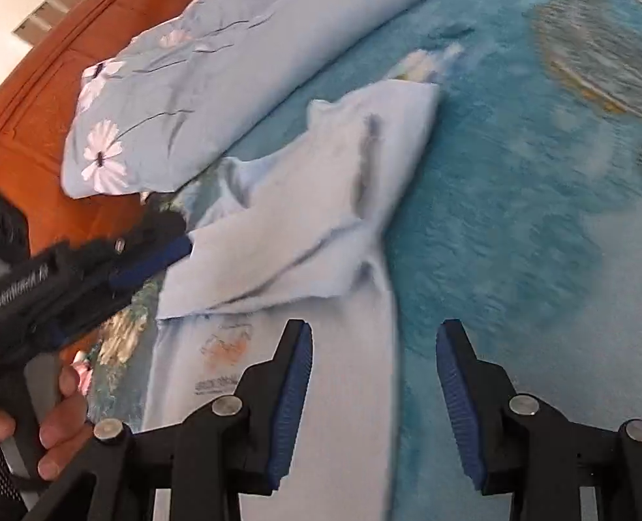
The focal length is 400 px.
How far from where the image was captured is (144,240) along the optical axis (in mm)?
210

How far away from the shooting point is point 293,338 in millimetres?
109

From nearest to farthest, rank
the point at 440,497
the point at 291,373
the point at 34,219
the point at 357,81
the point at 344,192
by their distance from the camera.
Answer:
1. the point at 291,373
2. the point at 440,497
3. the point at 344,192
4. the point at 357,81
5. the point at 34,219

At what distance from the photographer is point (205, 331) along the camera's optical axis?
0.36 meters

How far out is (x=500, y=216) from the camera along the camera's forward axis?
6.52 inches

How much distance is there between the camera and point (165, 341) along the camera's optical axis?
413 mm

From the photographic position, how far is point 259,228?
340 mm

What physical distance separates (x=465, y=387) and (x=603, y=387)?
0.06 m

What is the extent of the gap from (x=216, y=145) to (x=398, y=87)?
1.404 feet

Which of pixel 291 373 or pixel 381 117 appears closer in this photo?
pixel 291 373

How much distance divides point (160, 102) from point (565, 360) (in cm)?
82.3

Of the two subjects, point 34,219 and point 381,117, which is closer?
point 381,117

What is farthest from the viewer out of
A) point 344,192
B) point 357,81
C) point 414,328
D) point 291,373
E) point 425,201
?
point 357,81

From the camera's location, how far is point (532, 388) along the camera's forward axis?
12.1 cm

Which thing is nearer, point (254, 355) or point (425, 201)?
point (425, 201)

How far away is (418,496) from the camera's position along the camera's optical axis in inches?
5.28

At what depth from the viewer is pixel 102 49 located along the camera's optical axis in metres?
1.00

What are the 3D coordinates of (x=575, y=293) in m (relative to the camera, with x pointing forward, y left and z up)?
(0.122, -0.089, -0.013)

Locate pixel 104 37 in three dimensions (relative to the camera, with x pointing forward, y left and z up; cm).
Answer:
(101.0, 71.9, 68.3)

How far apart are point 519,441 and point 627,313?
72 millimetres

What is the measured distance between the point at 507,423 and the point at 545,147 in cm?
13.8

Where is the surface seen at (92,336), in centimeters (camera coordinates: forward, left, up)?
(88.5, 57.7, -19.8)

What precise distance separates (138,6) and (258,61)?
0.98 meters
